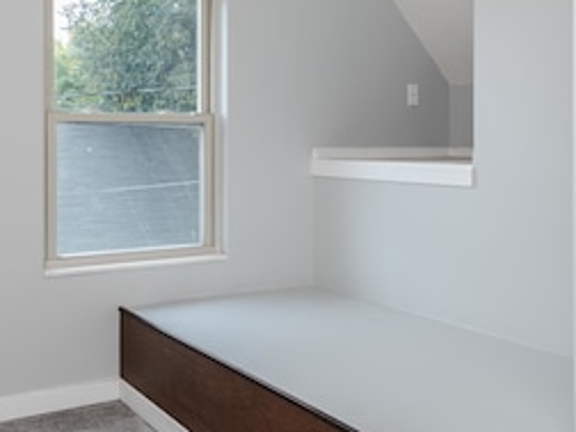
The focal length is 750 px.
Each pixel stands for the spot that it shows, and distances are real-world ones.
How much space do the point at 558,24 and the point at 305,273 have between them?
1696 mm

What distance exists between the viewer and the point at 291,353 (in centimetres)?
265

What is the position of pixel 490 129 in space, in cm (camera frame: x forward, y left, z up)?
(292, -76, 34)

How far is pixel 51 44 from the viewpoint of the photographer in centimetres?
306

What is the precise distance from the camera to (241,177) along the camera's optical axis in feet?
11.5

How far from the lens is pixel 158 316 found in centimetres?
310

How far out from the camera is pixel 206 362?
2.60 m

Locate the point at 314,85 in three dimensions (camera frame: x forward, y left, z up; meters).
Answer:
(3.67, -0.12, 0.64)

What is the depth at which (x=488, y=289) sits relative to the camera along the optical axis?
9.69ft

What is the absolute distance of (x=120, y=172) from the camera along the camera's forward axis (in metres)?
3.30

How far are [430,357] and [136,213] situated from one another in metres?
1.45

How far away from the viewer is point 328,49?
3695 millimetres

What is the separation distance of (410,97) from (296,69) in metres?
0.70

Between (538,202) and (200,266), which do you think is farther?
(200,266)

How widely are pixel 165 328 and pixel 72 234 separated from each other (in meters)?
0.65

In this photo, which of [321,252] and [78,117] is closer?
[78,117]

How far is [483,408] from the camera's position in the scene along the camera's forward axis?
7.14 feet

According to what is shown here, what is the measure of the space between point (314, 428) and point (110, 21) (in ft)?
6.55

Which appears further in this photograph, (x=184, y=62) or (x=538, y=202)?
(x=184, y=62)

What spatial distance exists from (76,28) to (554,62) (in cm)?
191

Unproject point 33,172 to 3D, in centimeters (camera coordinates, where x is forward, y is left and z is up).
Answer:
(296, 103, 18)
